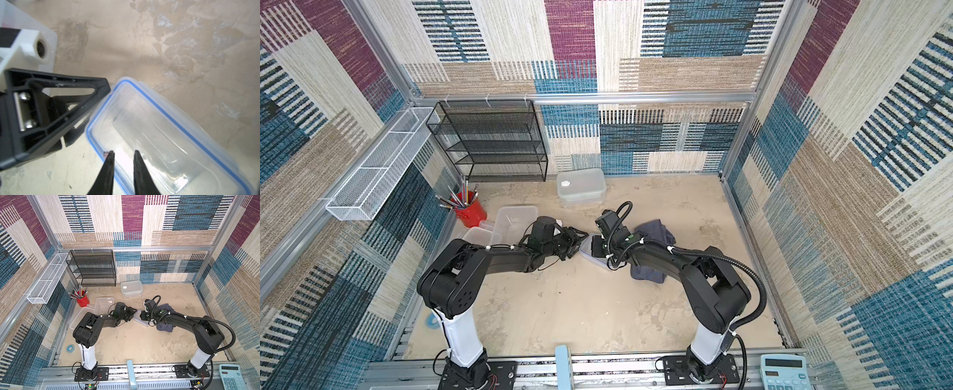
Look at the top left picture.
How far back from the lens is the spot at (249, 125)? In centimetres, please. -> 12.4 centimetres
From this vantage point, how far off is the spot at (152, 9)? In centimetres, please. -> 16.8 centimetres
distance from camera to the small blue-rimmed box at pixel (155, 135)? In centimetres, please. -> 15.3 centimetres
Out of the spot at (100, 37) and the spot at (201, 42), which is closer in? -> the spot at (201, 42)
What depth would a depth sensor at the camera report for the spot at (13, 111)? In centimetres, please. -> 8.4 centimetres
